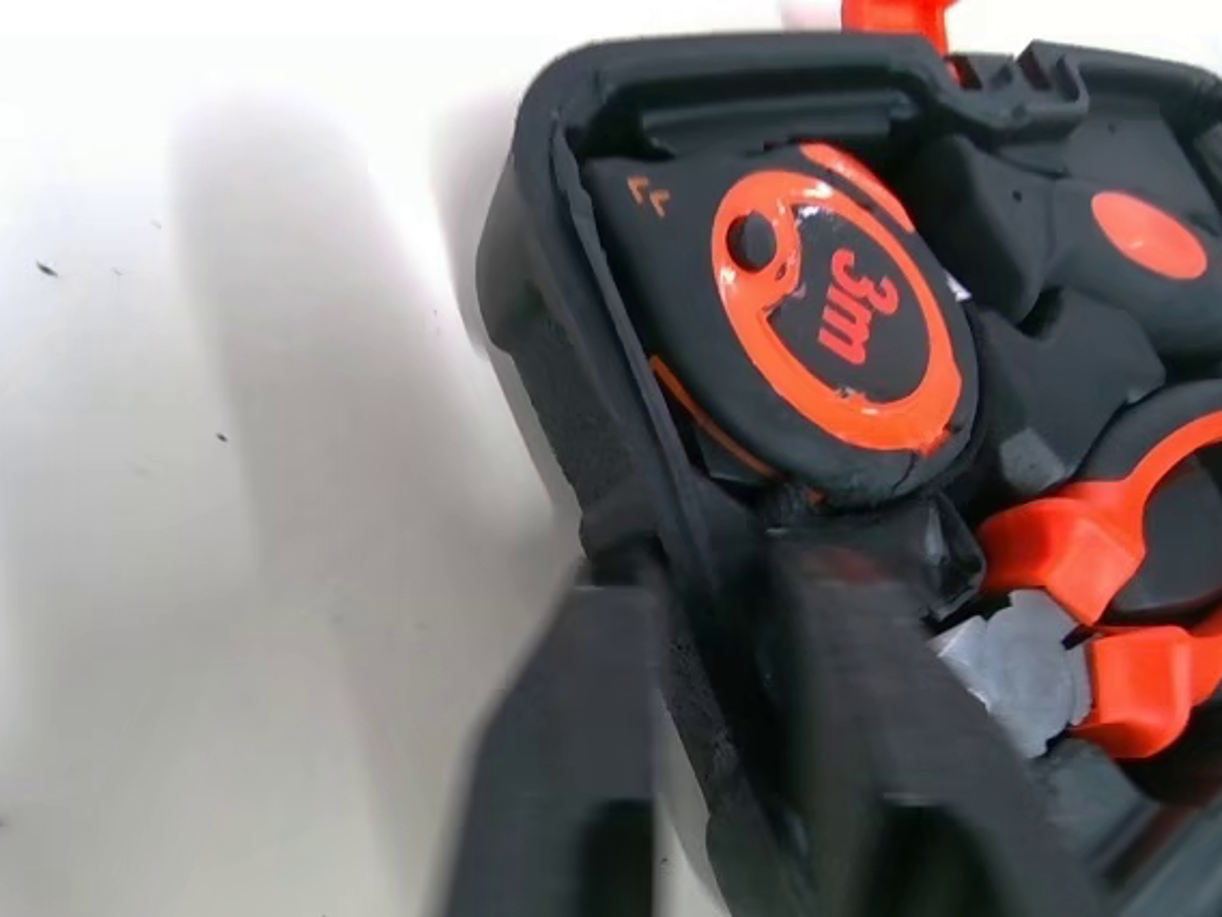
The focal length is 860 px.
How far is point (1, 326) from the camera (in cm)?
9.2
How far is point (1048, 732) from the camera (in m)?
0.114
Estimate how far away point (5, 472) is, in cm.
8.9
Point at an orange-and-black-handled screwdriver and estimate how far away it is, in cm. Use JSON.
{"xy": [1014, 231], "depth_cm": 14.2}
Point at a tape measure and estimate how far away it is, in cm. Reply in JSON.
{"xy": [799, 317], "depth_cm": 11.2}
